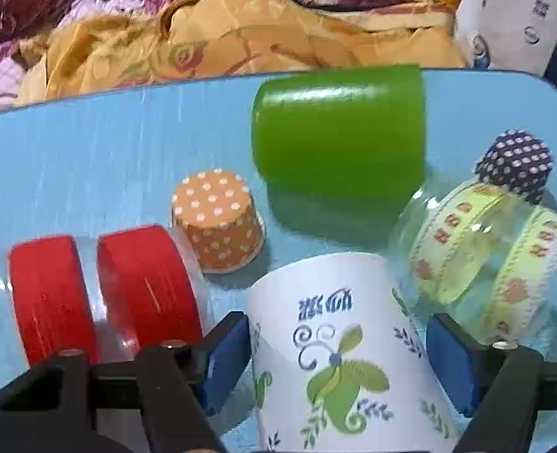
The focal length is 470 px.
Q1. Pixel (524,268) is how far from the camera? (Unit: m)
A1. around 0.148 metres

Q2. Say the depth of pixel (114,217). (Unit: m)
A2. around 0.252 metres

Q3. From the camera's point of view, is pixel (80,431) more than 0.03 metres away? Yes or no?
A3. yes

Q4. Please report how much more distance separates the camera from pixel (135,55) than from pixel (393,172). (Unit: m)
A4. around 0.619 metres

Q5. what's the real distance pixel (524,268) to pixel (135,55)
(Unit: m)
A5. around 0.861 metres

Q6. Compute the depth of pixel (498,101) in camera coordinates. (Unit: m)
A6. around 0.331 metres

